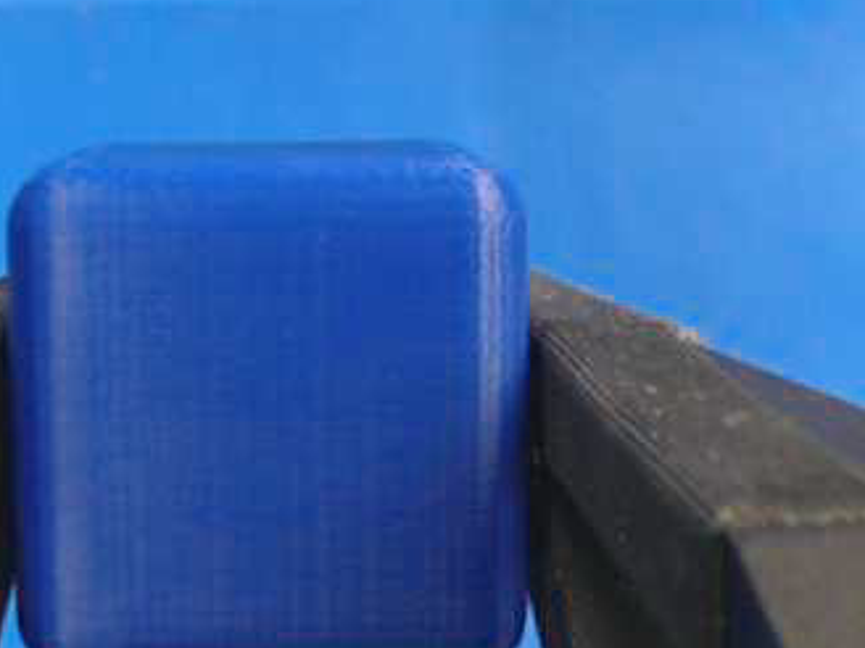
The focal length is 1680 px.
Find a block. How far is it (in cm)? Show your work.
Location: (270, 404)
Edge pixels: (11, 408), (526, 408)
Apparent span = 526 - 11 = 515 px
True span: about 4.2 cm
Depth = focal length * true span / apparent span = 1680 * 4.2 / 515 = 13.7 cm
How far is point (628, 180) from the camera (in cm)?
38.0
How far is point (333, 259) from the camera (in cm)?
13.4
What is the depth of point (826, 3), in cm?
38.4
